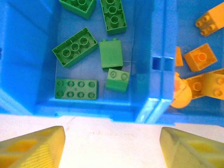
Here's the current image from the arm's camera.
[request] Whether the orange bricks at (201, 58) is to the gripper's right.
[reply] Yes.
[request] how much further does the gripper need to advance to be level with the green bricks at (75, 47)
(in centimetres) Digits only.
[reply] 15.6
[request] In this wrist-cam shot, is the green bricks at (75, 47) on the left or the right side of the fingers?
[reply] left
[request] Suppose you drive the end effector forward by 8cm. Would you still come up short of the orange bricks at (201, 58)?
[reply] Yes.
